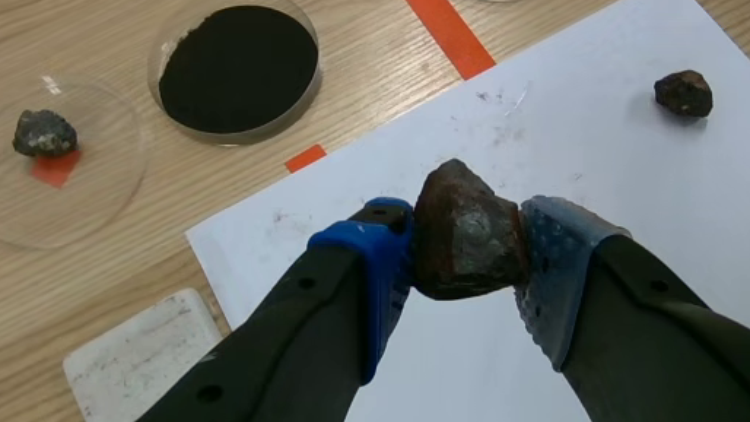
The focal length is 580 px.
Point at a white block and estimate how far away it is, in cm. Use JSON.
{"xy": [143, 359], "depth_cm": 23.8}
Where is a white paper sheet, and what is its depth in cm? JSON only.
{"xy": [704, 235], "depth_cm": 27.1}
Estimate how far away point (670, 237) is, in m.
0.271
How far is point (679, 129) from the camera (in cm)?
29.0
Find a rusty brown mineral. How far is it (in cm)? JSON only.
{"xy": [467, 229], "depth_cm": 12.3}
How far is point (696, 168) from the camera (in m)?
0.283
